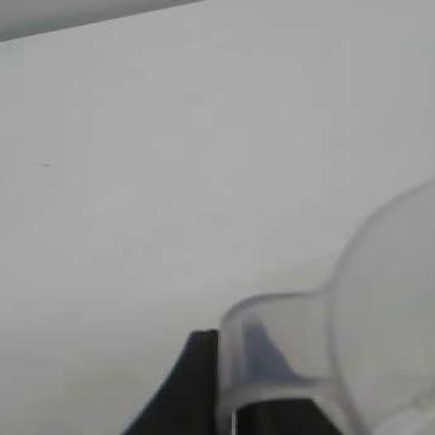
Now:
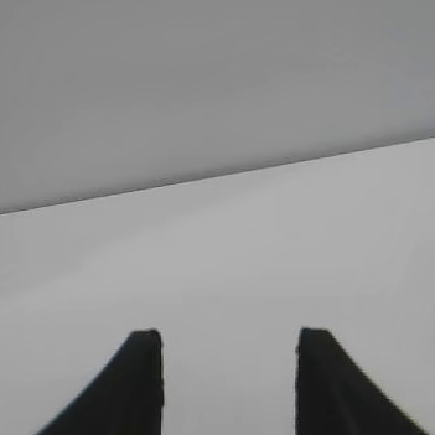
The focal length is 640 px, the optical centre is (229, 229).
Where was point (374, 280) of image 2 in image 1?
[36, 180]
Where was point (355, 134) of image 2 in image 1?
[45, 3]
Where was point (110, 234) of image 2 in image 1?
out of view
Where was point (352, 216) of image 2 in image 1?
[18, 98]
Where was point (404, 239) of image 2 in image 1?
[96, 119]
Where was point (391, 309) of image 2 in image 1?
[55, 219]
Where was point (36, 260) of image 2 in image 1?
out of view
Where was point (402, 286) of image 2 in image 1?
[81, 183]
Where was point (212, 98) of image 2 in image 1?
out of view
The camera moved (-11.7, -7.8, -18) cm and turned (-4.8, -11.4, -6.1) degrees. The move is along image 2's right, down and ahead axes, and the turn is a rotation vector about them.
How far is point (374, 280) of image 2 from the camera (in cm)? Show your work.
Match in image 1: (36, 180)
Lens distortion: small
Without the rotation = (36, 180) rotated by (4.8, 11.4, 6.1) degrees = (176, 115)
Disparity in x = 176 - 374 = -198 px
Pixels from centre = 176 - 229 = -53 px
Depth = (focal length * move right - pixels from centre * move ahead) / disparity = (640 * (-11.7) - (-53) * (-18)) / (-198) = (-7488 - 954) / (-198) = -8442 / (-198) = 42.6 cm
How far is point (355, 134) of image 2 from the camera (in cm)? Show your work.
Match in image 1: (45, 3)
Lens distortion: small
Without the rotation = (45, 3) rotated by (4.8, 11.4, 6.1) degrees = (201, -62)
Disparity in y = -62 - 134 = -196 px
Pixels from centre = -62 - 229 = -291 px
Depth = (focal length * move down - pixels from centre * move ahead) / disparity = (640 * (-7.8) - (-291) * (-18)) / (-196) = (-4992 - 5238) / (-196) = -10230 / (-196) = 52.2 cm
